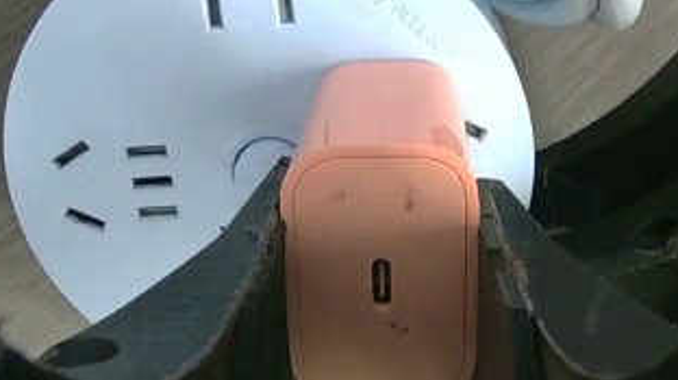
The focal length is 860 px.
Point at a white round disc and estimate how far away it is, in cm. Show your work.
Location: (170, 72)
Opposite edges: (5, 152), (487, 19)
Size in pixels = √((487 - 5)² + (152 - 19)²) = 500 px
Actual size ≈ 9.1 cm
Distance = focal length · actual size / size in pixels = 860 · 9.1 / 500 = 15.7 cm
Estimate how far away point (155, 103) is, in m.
0.152
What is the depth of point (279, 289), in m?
0.114
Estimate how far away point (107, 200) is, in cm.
15.7
